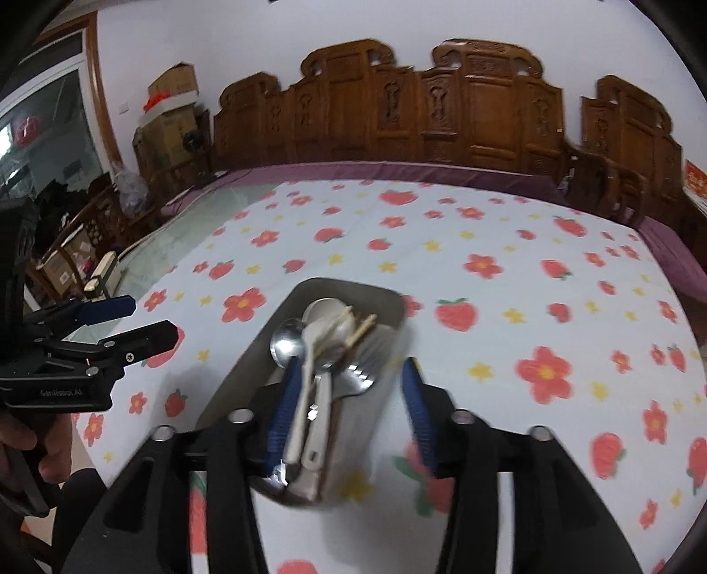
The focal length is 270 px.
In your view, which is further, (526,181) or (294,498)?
(526,181)

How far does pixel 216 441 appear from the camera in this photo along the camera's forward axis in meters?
0.063

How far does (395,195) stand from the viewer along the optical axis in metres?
0.562

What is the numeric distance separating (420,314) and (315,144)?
4.346 ft

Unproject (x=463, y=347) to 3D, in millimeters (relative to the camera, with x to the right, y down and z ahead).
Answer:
(116, 52, 262)

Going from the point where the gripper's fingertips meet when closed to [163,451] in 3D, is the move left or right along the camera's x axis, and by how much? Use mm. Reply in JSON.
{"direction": "left", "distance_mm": 54}

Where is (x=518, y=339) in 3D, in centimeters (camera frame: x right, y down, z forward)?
(18.1, 4.6, 25.5)

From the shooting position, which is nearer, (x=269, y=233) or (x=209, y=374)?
(x=209, y=374)

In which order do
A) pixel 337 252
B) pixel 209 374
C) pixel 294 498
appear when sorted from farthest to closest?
pixel 337 252 > pixel 209 374 > pixel 294 498

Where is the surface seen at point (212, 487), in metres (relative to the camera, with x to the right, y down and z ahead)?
(-0.033, 0.045, 0.046)

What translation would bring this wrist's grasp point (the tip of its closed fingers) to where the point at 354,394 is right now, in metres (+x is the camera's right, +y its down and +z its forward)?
(0.001, 0.052, 0.107)

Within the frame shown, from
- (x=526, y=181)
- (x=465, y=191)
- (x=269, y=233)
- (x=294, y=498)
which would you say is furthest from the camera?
(x=526, y=181)

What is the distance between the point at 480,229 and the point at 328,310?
1.029 feet

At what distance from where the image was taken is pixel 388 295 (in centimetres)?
26.3

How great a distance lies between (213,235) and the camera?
55.7cm

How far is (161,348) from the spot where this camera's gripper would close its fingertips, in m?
0.113

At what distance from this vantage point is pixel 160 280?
1.494 feet

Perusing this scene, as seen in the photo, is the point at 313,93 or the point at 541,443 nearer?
the point at 541,443

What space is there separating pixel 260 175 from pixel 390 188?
1020mm

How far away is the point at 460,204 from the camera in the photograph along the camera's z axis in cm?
50.3

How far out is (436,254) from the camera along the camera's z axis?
1.266 ft

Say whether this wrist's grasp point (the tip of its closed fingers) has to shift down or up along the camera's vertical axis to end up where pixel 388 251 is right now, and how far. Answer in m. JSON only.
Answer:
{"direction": "up", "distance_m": 0.107}

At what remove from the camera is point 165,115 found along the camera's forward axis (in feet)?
3.912

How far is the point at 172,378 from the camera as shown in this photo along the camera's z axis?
10.86 inches

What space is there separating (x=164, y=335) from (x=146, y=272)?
53.6 centimetres

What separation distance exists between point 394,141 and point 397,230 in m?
0.926

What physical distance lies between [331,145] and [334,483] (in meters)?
1.438
